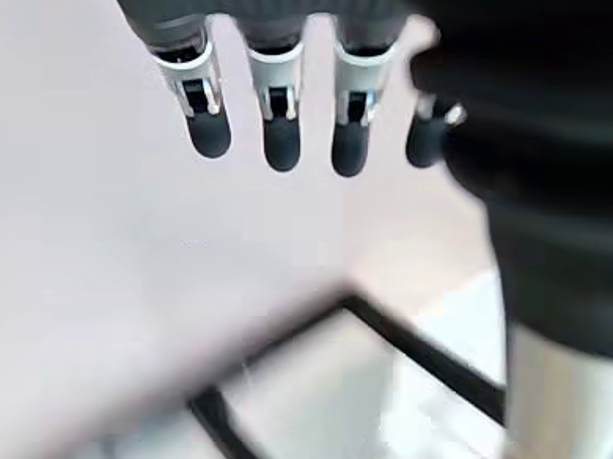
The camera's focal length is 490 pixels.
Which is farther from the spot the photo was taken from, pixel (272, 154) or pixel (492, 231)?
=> Pixel (272, 154).
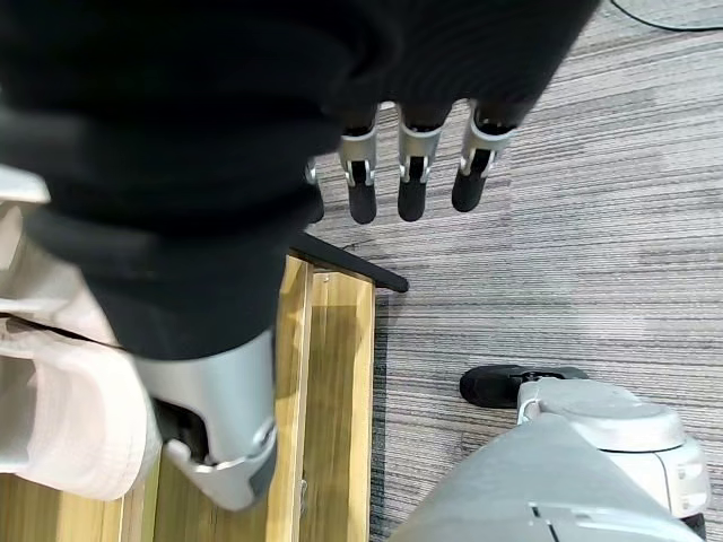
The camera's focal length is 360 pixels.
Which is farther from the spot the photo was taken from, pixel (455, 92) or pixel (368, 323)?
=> Pixel (368, 323).
